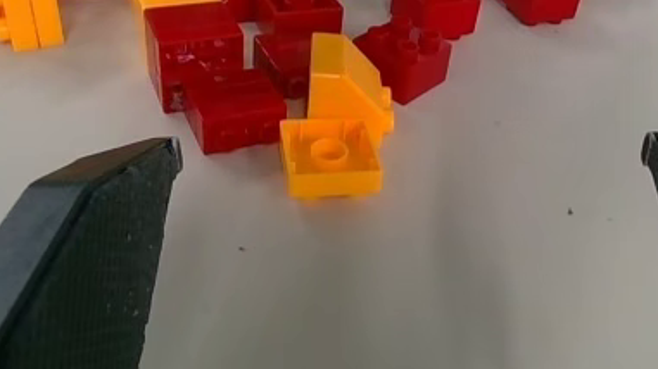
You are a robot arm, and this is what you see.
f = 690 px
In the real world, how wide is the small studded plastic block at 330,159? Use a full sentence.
From the image, the width of the small studded plastic block at 330,159 is estimated at 3.1 cm.

